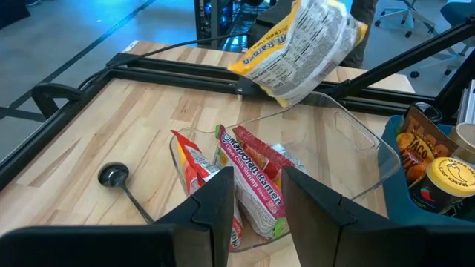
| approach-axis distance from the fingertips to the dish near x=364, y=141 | 32.7 centimetres |
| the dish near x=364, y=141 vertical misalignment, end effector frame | 10.9 centimetres down |
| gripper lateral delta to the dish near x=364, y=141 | 22.6 centimetres to the right |
